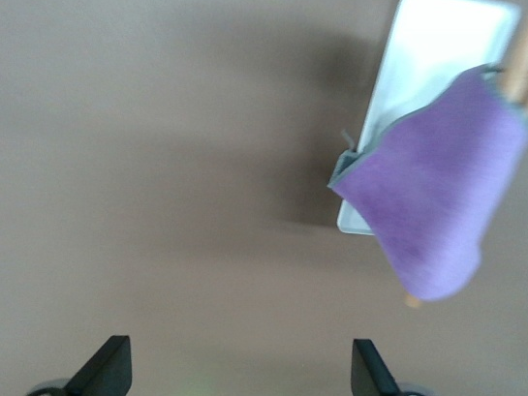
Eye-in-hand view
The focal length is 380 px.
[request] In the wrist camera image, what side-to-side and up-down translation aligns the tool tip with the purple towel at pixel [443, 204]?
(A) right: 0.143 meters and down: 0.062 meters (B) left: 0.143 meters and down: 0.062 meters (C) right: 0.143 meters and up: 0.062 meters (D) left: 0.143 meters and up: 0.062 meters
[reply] C
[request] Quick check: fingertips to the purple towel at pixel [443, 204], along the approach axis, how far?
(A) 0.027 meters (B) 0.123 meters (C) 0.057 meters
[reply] B
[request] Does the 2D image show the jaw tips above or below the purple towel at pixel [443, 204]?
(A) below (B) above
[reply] A
